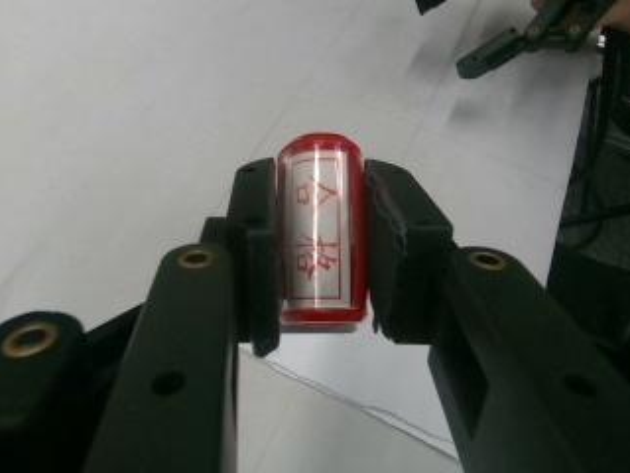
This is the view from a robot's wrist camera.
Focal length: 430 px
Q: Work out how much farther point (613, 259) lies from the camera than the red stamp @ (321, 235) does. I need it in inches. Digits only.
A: 36.3
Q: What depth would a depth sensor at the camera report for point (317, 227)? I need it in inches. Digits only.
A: 4.1
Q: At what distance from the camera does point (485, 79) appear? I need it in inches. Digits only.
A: 13.7
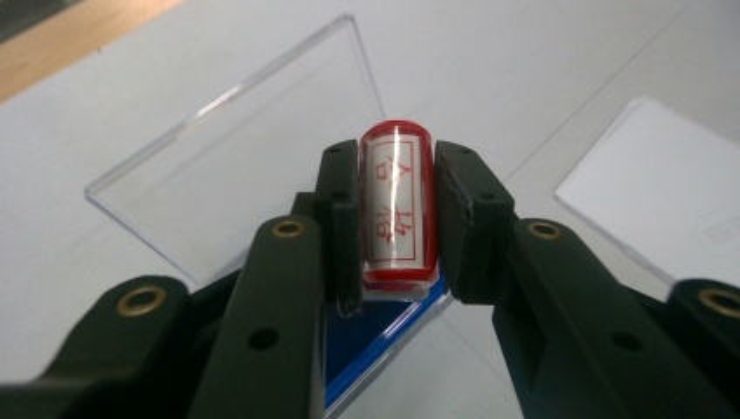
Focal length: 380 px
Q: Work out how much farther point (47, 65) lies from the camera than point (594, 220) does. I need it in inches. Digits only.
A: 3.9
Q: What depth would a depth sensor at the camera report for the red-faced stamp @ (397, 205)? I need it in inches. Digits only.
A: 4.1
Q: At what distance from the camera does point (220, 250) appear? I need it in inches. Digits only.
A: 9.0
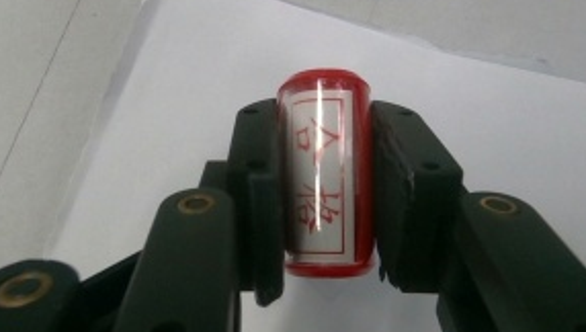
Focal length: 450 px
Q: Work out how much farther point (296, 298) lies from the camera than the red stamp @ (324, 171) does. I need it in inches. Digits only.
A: 1.0
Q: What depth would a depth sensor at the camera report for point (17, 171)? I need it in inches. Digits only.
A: 5.6
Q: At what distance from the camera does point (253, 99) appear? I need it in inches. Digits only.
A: 5.4
